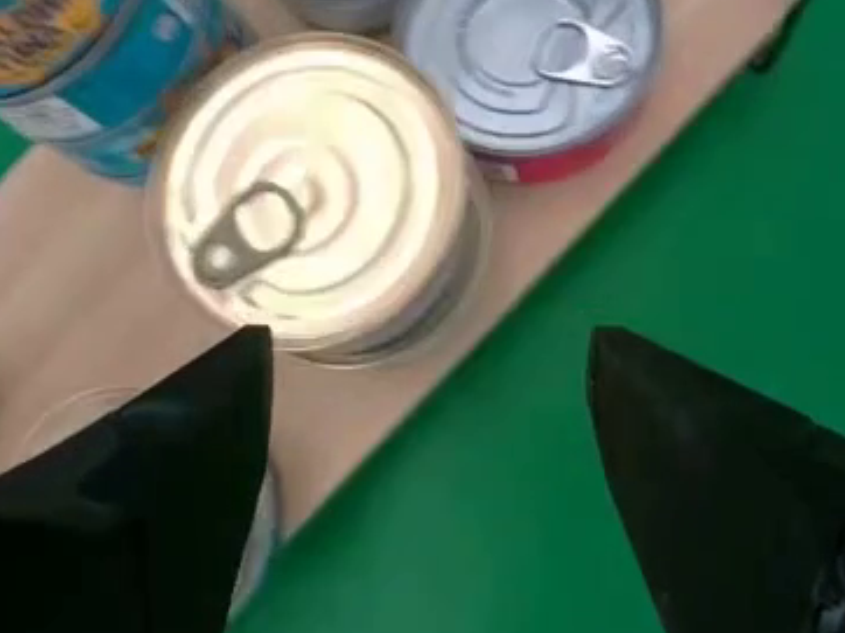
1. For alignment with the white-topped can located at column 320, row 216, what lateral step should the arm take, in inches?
0.7 in left
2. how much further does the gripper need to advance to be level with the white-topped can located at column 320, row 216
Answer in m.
About 0.092 m
